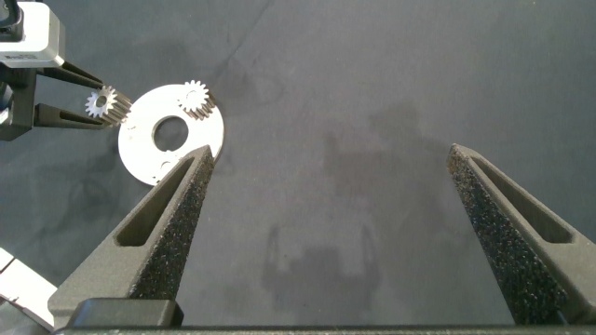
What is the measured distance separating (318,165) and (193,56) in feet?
0.77

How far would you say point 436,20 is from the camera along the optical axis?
0.41 meters

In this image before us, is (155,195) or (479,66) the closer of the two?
(155,195)

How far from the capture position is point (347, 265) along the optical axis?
347 mm

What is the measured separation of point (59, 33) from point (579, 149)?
1.812 ft

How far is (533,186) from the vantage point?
356 millimetres

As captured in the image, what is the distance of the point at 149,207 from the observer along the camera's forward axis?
0.295 feet

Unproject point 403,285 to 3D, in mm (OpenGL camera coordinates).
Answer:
(114, -132, -339)

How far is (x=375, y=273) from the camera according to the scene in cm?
34.3

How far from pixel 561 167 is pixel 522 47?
16.5 cm

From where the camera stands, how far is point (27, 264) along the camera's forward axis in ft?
1.21

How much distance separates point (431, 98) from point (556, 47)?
181 millimetres

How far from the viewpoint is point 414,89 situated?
1.284ft

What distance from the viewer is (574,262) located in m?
0.07

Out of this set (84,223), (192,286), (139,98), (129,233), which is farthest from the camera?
(139,98)

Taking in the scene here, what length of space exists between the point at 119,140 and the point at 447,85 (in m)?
0.43

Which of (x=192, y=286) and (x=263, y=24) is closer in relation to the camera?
(x=192, y=286)

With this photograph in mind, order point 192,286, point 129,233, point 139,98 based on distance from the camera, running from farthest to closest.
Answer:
point 139,98, point 192,286, point 129,233

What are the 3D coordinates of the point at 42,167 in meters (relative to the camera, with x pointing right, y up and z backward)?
(-0.343, 0.001, -0.396)

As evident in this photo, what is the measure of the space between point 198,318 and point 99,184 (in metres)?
0.21

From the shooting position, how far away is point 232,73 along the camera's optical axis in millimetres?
412

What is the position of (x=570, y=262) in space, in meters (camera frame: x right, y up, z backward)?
(0.062, -0.022, -0.070)

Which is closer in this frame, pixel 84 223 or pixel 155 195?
pixel 155 195
